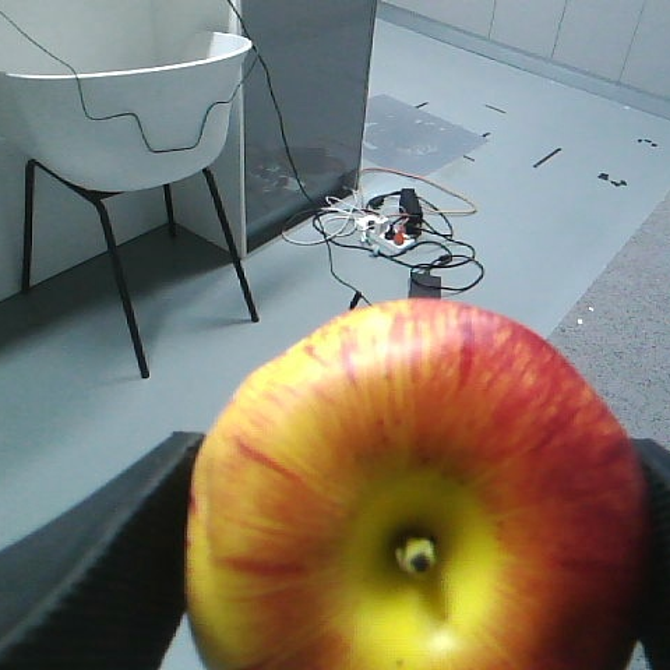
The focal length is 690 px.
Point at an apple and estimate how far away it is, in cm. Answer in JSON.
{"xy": [420, 492], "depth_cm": 9.6}
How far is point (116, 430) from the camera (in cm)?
162.9
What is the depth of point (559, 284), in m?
2.341
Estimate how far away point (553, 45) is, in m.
3.802
